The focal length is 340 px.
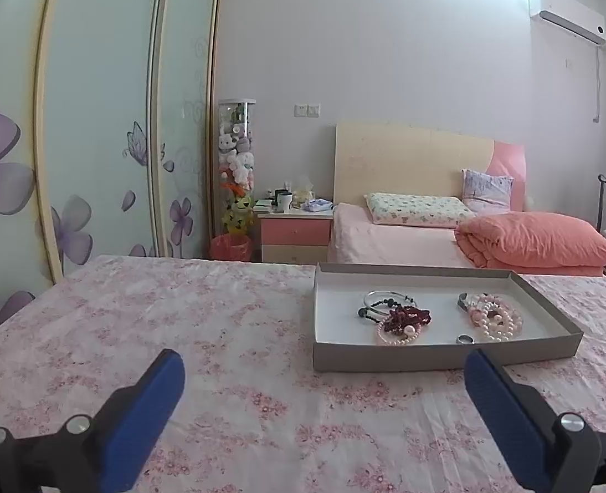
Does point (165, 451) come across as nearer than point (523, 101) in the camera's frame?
Yes

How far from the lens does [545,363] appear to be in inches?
11.87

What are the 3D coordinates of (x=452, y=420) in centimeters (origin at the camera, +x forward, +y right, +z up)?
(24.5, 12.7, -14.9)

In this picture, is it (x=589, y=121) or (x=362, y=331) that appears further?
(x=589, y=121)

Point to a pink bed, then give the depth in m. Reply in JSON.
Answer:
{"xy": [399, 240], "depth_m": 1.676}

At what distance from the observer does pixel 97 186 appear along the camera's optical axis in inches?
43.05

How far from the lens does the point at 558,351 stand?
0.299 m

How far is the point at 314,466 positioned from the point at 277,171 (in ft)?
7.471

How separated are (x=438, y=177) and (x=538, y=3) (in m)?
1.810

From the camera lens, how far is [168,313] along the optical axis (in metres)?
0.412

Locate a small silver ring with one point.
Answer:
(464, 339)

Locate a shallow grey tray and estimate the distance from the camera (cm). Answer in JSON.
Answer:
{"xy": [438, 357], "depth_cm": 30.3}

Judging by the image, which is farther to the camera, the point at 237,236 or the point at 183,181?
the point at 237,236

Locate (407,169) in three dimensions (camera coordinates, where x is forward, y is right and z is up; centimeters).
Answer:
(224.6, 72.2, 54.0)

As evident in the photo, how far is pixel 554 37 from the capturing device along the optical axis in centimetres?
187.4

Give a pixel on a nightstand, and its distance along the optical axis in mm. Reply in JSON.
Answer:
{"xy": [297, 229], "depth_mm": 2123}

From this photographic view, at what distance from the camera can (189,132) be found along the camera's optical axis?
1.917m

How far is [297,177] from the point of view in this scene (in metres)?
2.381

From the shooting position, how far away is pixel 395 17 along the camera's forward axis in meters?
1.982

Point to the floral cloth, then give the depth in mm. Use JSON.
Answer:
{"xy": [272, 451], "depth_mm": 223}

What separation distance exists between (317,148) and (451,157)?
0.955 meters

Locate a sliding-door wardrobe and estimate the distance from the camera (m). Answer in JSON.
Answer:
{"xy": [106, 118], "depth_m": 1.094}

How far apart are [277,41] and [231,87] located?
460mm
